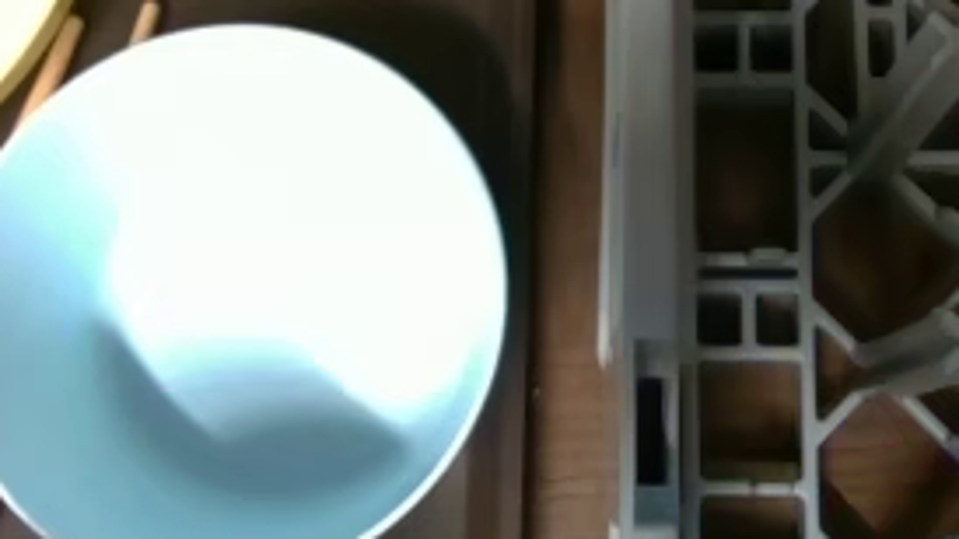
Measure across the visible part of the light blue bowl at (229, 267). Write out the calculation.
Actual size ≈ 11.9 cm
Opposite edges: (21, 514), (429, 106)
Size in pixels = √((429 - 21)² + (514 - 106)²) = 577 px
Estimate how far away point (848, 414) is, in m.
0.271
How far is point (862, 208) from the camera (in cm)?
27.9
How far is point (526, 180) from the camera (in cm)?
28.7
